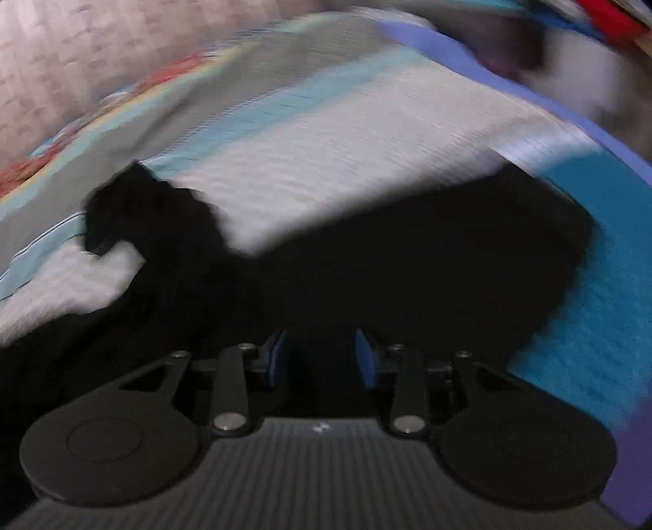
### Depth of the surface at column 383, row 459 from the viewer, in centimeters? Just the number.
5

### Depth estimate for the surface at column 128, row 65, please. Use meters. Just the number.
1.11

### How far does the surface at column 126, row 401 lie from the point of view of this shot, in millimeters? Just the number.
56

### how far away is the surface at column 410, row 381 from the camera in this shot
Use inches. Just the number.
3

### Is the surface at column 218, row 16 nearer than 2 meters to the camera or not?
Yep.

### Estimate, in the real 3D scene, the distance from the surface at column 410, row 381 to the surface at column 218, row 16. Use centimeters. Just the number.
172

